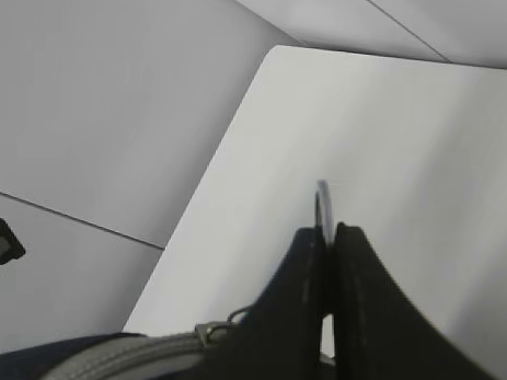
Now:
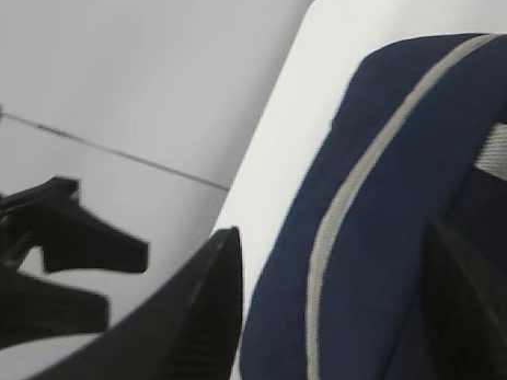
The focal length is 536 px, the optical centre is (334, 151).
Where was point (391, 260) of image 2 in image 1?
out of view
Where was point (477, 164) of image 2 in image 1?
out of view
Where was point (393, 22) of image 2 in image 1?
[331, 94]
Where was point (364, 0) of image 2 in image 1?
[313, 59]
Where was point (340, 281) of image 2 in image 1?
out of view
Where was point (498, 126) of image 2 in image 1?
out of view
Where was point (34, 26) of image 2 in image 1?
out of view
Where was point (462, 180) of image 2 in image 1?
out of view
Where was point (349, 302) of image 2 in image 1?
out of view
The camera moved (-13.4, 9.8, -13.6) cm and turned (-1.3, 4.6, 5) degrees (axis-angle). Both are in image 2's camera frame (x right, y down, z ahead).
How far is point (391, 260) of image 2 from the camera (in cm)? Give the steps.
In image 1: out of view, so can't triangulate
Depth by eye ~ 23.1 cm
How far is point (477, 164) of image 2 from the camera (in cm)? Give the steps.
In image 1: out of view, so can't triangulate
Depth by eye ~ 22.3 cm
